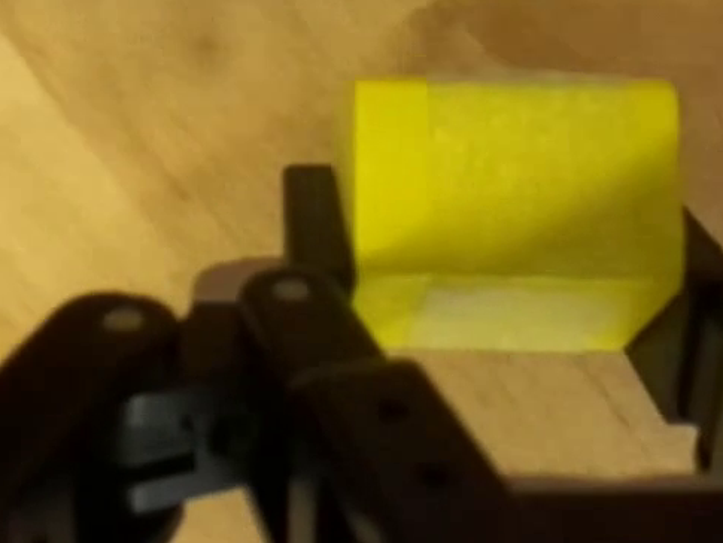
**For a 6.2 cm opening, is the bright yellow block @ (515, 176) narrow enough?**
Yes

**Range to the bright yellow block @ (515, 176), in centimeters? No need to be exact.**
About 14 cm

